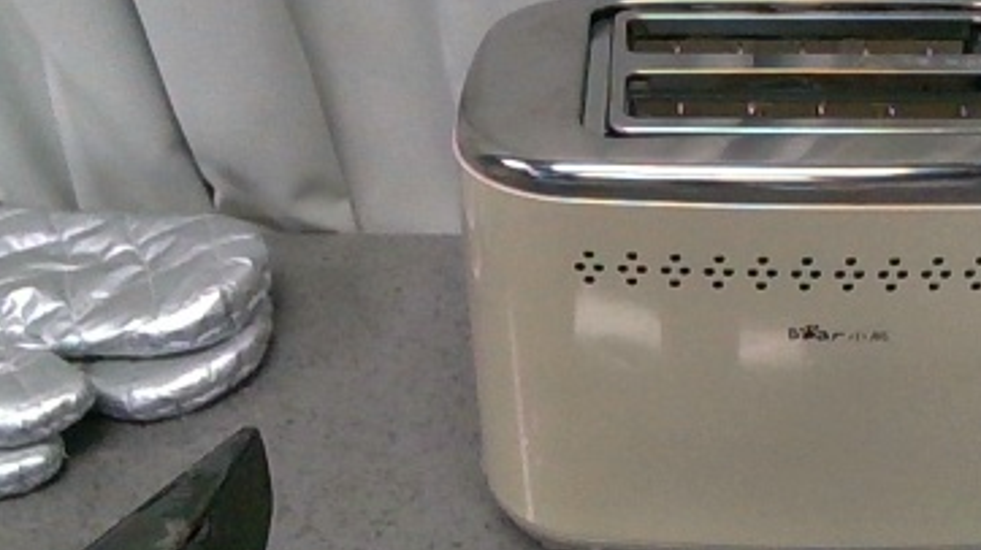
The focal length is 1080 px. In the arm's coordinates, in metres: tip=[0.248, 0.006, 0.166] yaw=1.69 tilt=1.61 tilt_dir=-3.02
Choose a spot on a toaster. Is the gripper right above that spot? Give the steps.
Toaster: pixel (836, 340)
Going straight down, the gripper lands: below the picture
Gap right in the picture ≈ 0.061 m
Gap up in the picture ≈ 0.207 m
Picture right, in the arm's axes = (cos(yaw), sin(yaw)) = (cos(1.69), sin(1.69)) = (-0.119, 0.993)
Picture up, in the arm's axes = (-sin(yaw), cos(yaw)) = (-0.993, -0.119)
Move = gap right × picture right + gap up × picture up = 0.061 × (-0.119, 0.993) + 0.207 × (-0.993, -0.119) = (-0.213, 0.036) m
Target = tip + move = (0.248, 0.006) + (-0.213, 0.036) = (0.035, 0.042) m
Distance to move = √((-0.213)² + 0.036²) = 0.216 m
Lined up (within 0.02 m)? 0.216 ≥ 0.02, so no
